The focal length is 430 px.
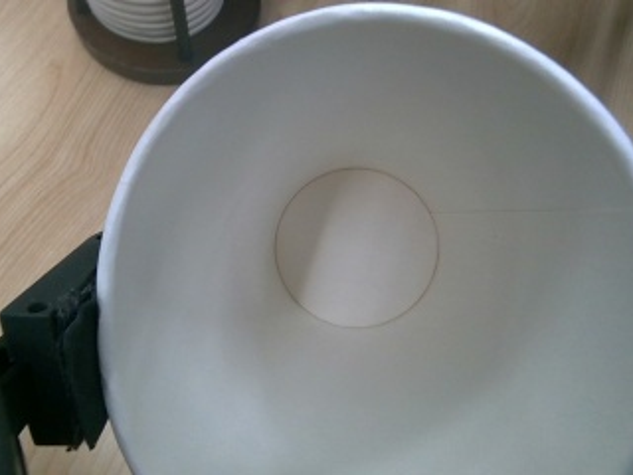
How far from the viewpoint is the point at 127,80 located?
230 mm

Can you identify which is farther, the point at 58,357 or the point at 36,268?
the point at 36,268

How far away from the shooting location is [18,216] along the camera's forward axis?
198 mm

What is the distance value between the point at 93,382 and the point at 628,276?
87 mm

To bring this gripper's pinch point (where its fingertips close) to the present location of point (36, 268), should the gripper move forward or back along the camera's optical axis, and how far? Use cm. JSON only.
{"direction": "forward", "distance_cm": 8.0}

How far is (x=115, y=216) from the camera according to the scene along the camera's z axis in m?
0.065

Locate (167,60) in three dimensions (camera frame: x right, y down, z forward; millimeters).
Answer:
(-80, -94, 224)

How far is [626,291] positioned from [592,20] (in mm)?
297

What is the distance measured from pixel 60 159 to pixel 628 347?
0.235 m

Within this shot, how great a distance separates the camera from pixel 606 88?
0.274 m

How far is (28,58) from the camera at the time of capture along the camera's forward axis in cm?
22.6

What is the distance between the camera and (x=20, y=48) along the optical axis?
0.227m

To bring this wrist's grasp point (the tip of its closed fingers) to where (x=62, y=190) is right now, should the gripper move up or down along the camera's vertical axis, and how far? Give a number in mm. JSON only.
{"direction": "up", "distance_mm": 25}

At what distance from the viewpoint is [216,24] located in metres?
0.235

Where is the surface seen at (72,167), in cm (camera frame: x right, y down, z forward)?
(-12.4, -3.6, 21.0)

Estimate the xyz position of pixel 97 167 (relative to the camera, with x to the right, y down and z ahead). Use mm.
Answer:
(-111, -36, 212)

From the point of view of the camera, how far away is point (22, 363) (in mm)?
60

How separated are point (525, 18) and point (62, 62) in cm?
28.4

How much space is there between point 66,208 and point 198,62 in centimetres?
10.2

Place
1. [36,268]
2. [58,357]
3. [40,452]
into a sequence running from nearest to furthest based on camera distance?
1. [58,357]
2. [40,452]
3. [36,268]

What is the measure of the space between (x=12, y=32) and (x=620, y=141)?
289mm

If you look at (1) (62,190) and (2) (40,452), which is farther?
(1) (62,190)

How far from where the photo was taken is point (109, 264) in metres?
0.066

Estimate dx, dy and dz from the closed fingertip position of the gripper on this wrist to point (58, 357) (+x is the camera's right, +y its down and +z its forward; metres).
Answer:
(-0.041, 0.015, -0.052)

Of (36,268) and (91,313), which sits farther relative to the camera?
(36,268)

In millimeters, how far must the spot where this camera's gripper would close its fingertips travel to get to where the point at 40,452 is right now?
156

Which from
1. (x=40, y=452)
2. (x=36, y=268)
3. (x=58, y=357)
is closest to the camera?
(x=58, y=357)
